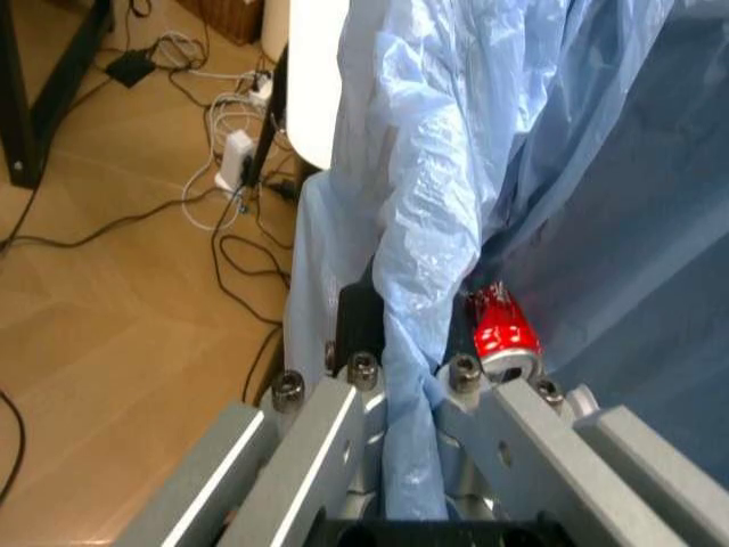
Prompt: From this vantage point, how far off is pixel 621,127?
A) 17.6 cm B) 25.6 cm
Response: A

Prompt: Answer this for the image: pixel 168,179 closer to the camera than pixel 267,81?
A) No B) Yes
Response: B

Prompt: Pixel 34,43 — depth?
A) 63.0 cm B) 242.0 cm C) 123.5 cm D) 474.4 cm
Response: C

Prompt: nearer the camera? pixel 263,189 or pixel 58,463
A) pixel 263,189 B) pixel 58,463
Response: B

